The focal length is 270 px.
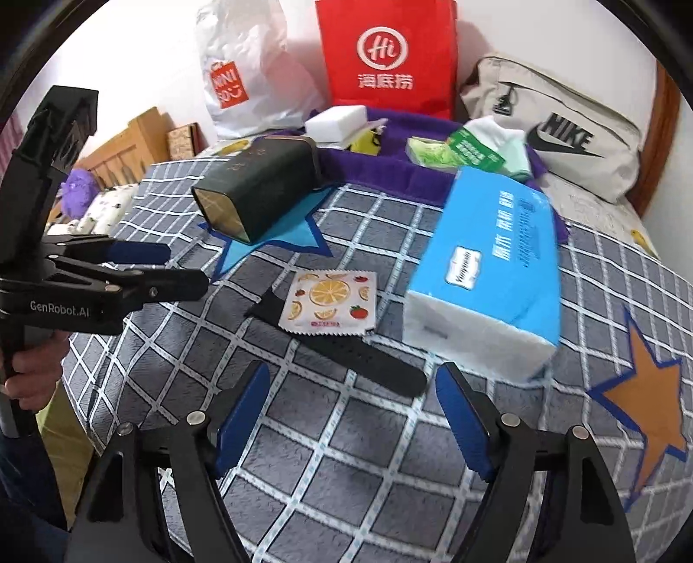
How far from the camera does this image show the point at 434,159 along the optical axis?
0.27 metres

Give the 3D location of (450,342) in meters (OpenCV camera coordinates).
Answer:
(0.056, 0.027, 0.143)

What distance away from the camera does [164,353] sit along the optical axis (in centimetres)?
17.6

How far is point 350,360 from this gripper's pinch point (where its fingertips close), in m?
0.03

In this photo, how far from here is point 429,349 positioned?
0.522 feet

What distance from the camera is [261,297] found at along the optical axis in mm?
199

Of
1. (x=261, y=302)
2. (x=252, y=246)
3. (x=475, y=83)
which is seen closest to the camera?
(x=261, y=302)

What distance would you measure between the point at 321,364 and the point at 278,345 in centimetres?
3.4

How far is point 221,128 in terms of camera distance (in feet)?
1.50

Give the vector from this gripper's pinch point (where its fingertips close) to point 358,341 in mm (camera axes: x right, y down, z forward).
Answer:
(3, -6, 40)

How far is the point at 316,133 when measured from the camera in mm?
285

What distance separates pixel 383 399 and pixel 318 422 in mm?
41

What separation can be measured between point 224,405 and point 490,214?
0.18 metres

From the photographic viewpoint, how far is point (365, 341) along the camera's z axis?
0.17 m

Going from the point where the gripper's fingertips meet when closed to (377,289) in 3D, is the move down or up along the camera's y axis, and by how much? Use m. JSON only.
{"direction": "up", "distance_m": 0.040}

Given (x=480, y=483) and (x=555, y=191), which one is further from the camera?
(x=555, y=191)

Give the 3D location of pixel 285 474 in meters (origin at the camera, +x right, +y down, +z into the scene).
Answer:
(-0.038, 0.104, 0.126)

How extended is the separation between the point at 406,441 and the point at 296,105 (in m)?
0.53

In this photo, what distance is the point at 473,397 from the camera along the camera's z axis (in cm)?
8.2

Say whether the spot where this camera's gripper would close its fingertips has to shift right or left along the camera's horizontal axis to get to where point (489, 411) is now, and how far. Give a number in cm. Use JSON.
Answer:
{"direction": "right", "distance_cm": 4.5}

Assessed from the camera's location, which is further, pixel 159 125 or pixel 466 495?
pixel 159 125

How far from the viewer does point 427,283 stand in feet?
0.43

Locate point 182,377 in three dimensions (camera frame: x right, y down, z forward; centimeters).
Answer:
(-12.6, 6.2, 16.3)

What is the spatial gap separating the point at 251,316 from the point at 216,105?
0.49m

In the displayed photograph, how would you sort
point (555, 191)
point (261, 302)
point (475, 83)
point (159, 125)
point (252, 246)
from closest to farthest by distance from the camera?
point (261, 302)
point (252, 246)
point (555, 191)
point (475, 83)
point (159, 125)

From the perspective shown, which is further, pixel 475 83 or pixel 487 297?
pixel 475 83

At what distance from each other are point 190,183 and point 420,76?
0.41 meters
